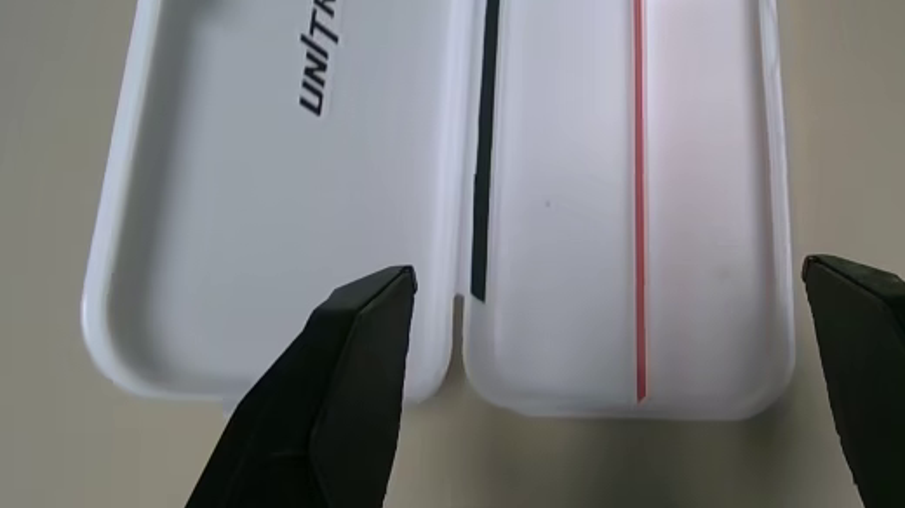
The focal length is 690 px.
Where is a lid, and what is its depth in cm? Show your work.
Pixel: (288, 153)
Edge pixels: (120, 104), (466, 128)
Span in the image = √((466 − 120)² + (128 − 104)²) = 347 px
True span ≈ 8.7 cm
Distance from the camera = focal length × true span / span in the image = 690 × 8.7 / 347 = 17.3 cm
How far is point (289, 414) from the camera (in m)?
0.084
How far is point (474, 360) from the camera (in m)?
0.182
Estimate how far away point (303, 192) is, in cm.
16.2
